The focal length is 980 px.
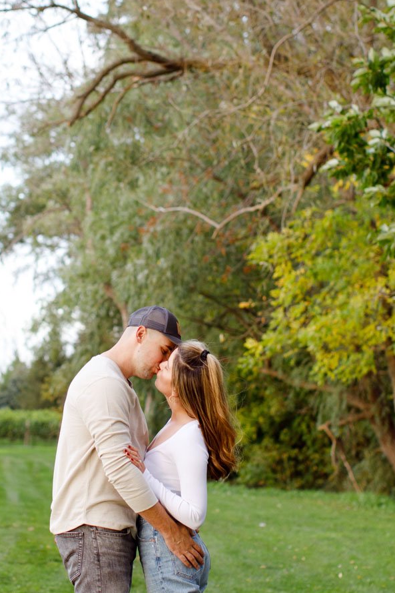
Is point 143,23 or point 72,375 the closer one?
point 143,23

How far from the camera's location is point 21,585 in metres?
7.87

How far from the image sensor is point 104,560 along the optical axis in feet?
11.9

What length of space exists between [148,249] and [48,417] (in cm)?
2820

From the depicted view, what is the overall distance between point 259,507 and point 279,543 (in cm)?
519

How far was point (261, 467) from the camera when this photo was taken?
21992 mm

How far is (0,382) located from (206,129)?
43.3 meters

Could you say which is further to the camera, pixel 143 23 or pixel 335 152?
pixel 143 23

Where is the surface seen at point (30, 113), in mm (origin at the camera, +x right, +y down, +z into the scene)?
(-2505, -2760, 14454)

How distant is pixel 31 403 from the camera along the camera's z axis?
151 feet

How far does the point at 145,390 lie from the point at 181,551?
16696 mm

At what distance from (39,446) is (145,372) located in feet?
129

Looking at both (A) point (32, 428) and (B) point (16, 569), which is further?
(A) point (32, 428)

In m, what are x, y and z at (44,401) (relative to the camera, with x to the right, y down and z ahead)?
(-7.02, 4.79, 44.61)

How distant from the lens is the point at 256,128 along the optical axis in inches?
498

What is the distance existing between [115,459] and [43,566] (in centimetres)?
584

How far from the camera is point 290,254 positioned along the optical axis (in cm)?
1457

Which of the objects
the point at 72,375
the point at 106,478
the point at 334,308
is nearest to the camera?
the point at 106,478

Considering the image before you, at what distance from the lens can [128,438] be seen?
3497mm

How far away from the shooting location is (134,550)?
379cm

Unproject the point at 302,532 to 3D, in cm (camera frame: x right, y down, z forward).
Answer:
(128, 291, 1242)

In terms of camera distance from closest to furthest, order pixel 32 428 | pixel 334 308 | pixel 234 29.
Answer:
pixel 234 29 → pixel 334 308 → pixel 32 428

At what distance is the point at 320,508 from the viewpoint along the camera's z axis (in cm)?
1629
